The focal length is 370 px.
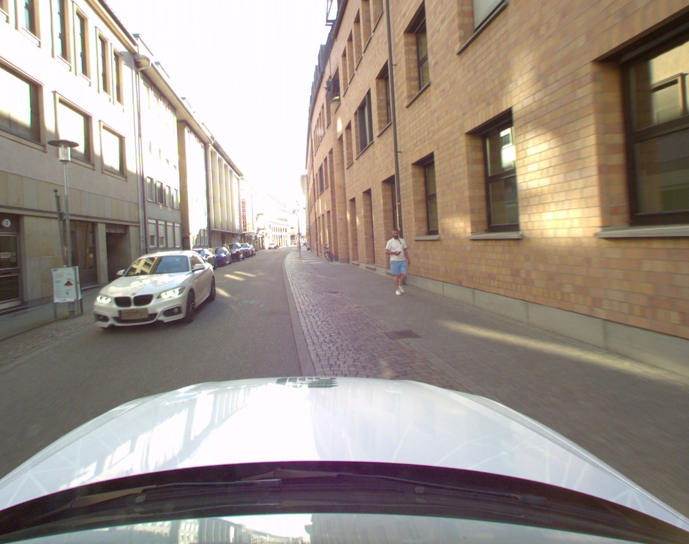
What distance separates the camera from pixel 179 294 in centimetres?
685

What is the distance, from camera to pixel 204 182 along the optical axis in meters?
33.5

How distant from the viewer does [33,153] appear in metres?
10.2

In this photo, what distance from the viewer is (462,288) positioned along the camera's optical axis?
835cm

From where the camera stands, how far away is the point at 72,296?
8637mm

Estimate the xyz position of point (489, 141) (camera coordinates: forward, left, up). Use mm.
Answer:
(8097, -3068, 2781)

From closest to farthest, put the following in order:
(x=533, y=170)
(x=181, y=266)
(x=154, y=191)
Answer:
1. (x=533, y=170)
2. (x=181, y=266)
3. (x=154, y=191)

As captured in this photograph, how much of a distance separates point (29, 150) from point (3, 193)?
2.00m

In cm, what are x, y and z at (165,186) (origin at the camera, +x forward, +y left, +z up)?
(2217, 1160, 540)

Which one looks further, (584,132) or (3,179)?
(3,179)

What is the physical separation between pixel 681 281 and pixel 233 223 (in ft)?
162

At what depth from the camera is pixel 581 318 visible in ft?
17.5

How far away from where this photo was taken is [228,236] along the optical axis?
4728 centimetres

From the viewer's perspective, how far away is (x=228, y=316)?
754cm

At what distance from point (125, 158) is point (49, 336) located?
13.1m

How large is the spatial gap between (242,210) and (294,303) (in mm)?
49541

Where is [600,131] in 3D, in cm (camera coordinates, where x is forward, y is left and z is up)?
(482, -313, 173)

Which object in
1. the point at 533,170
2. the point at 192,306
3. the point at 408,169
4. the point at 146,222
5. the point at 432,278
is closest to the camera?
the point at 533,170

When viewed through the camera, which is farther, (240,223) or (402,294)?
(240,223)

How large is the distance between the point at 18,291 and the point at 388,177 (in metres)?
12.1

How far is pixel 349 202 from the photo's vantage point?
19376 mm

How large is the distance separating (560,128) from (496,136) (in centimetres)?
283

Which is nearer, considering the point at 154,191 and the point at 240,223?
the point at 154,191
